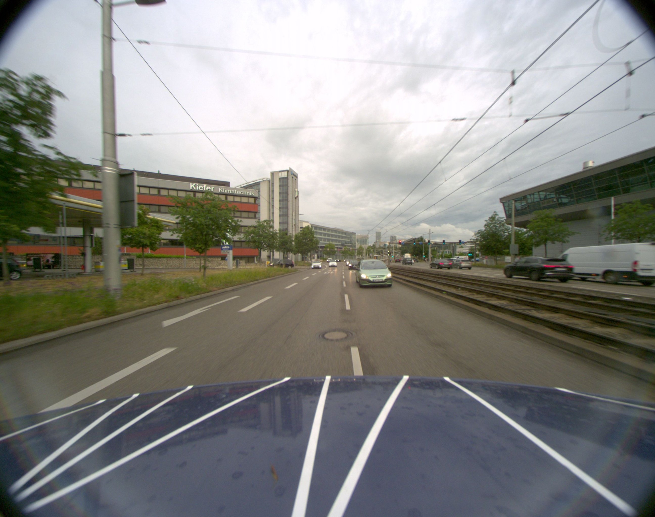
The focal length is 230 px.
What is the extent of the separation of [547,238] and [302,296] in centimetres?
4138

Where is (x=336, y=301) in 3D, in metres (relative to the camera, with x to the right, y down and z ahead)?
(0.29, 1.61, 9.07)

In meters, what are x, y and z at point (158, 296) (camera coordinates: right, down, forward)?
(-7.24, 1.49, 9.75)

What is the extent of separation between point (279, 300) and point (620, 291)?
1684 cm

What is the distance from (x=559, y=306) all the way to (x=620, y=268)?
11448 millimetres

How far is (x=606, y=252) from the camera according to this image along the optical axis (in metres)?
14.4

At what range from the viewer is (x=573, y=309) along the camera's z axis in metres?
7.33

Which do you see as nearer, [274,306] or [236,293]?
[274,306]

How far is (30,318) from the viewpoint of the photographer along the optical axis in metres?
5.64

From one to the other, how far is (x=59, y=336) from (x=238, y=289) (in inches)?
355

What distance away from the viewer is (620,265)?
1351cm

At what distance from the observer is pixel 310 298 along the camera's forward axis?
10.1 m

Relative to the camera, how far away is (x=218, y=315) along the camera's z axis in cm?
752

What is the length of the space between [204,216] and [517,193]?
62882mm

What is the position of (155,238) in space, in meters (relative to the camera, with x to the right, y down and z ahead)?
(-13.52, -1.79, 17.95)

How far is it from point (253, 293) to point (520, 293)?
44.4 ft

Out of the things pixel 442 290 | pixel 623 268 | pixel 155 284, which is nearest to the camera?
pixel 155 284

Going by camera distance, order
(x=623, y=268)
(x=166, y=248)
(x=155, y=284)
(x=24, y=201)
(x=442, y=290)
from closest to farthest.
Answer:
(x=24, y=201) < (x=155, y=284) < (x=442, y=290) < (x=623, y=268) < (x=166, y=248)

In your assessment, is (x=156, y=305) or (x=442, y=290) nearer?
(x=156, y=305)

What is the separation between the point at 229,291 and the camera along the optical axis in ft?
43.1

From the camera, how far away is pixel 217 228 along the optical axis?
1326cm

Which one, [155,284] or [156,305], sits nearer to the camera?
[156,305]

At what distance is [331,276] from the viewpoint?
23.9 m
